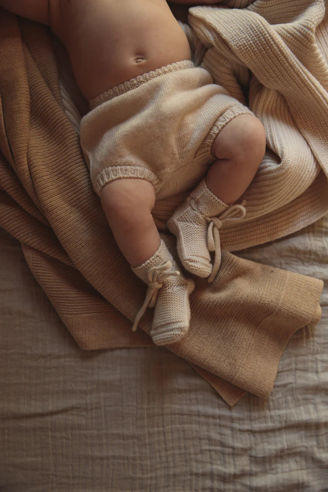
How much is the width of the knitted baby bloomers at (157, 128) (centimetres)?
Maybe 16.5 centimetres.
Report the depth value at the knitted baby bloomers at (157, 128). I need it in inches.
The depth is 22.2 inches.
